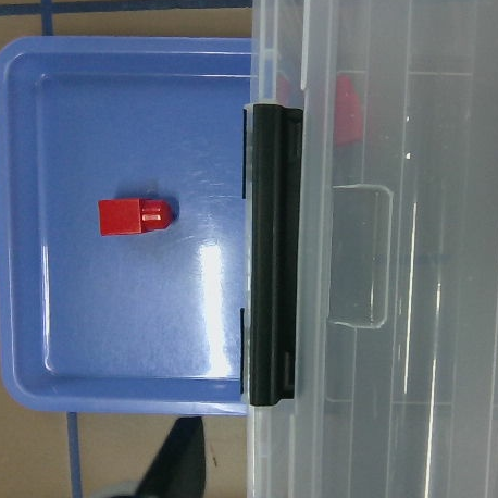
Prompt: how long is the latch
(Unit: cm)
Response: 17.8

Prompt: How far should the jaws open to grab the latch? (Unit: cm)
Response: 2.8

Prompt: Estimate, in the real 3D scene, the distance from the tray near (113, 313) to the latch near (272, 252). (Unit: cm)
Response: 25.5

